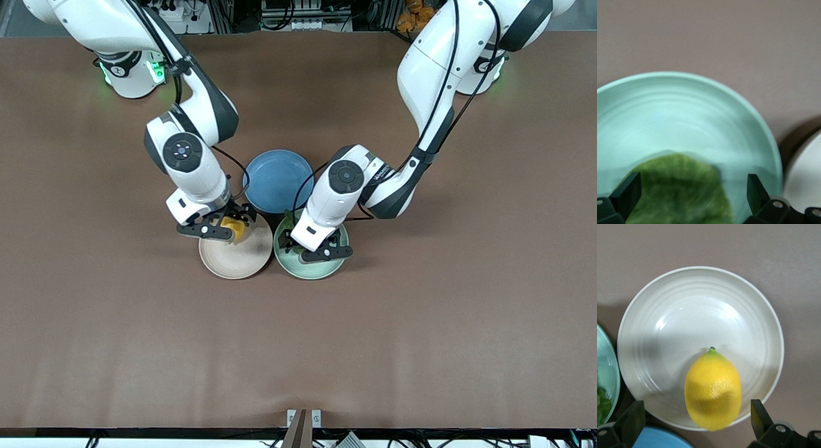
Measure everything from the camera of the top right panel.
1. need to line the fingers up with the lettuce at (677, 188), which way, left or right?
For the lettuce at (677, 188), it's left.
